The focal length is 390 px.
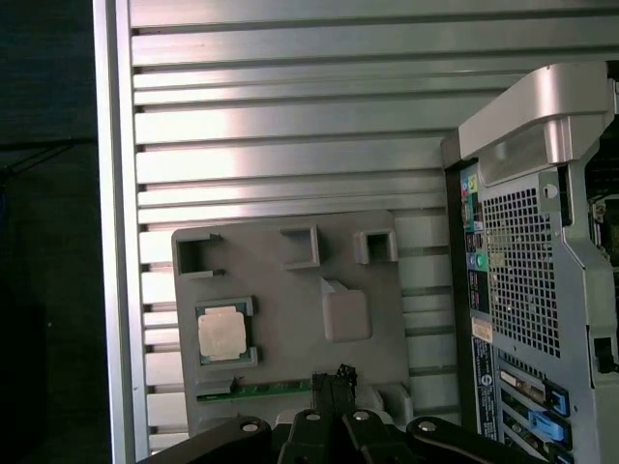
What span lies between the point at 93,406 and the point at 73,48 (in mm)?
1152

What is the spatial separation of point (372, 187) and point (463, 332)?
165 mm

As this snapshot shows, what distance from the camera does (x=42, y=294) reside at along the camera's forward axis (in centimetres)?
120.2

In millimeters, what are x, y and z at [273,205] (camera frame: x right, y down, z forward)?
(-35, -32, 383)

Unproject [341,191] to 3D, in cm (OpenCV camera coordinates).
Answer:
(3.4, -4.5, 38.5)

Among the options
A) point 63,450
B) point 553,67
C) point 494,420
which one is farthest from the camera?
point 63,450

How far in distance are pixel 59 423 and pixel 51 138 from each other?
0.908 m

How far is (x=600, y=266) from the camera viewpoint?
0.214 metres

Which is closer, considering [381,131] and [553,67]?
[553,67]

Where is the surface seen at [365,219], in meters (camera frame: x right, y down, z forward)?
(0.056, -0.017, 0.379)

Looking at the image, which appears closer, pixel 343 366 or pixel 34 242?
pixel 343 366

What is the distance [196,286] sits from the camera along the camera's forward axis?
374 mm

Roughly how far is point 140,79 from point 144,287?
0.690 feet

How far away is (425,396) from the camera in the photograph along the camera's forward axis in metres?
0.379

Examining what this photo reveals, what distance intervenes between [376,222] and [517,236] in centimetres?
13.2

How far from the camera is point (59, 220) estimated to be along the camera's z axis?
121.2 cm

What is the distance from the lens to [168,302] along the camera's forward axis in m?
0.381

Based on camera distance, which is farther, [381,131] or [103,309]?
[103,309]

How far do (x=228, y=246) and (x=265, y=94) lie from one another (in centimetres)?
15.7

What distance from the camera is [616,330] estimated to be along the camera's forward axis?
0.214m

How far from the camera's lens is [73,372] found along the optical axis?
1.190m

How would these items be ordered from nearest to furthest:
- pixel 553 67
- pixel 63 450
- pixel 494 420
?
pixel 553 67 < pixel 494 420 < pixel 63 450

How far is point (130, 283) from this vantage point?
379mm
